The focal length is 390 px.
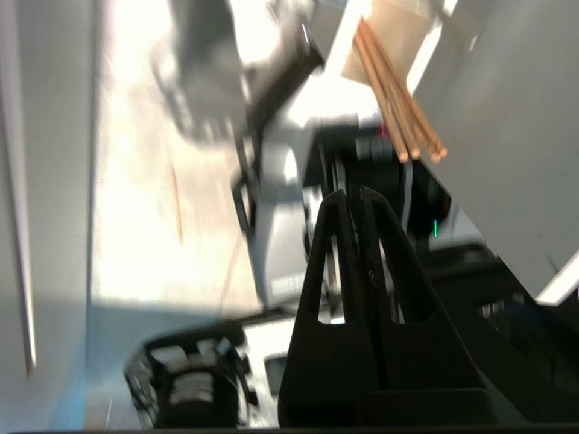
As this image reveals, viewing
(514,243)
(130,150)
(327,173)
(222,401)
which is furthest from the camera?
(130,150)

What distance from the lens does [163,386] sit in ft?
1.42

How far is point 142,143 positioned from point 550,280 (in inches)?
36.50

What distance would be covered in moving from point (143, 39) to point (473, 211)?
77.3 cm

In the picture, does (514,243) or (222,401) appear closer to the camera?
(514,243)

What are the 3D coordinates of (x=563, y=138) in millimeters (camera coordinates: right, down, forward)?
(147, -43, 198)

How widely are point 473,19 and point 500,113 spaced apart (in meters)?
0.09

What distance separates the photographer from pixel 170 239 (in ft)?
3.70

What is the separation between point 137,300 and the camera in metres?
1.24

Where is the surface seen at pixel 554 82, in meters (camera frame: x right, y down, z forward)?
(0.149, -0.076, 0.208)

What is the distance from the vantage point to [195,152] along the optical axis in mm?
982

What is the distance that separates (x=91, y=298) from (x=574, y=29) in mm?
1312

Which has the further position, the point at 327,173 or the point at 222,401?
the point at 327,173

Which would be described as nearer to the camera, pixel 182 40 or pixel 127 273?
pixel 182 40

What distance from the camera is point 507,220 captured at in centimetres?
22.9

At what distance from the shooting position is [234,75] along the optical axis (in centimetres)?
86.9

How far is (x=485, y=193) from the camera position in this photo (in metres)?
0.25

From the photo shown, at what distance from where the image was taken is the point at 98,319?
50.02 inches

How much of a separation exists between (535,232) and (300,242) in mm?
617

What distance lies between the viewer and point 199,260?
118.5 centimetres

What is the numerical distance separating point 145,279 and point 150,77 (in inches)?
24.23

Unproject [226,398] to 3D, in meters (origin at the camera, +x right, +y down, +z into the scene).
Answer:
(-0.065, 0.188, 0.408)

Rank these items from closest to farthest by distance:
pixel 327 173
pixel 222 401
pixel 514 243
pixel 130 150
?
pixel 514 243 < pixel 222 401 < pixel 327 173 < pixel 130 150
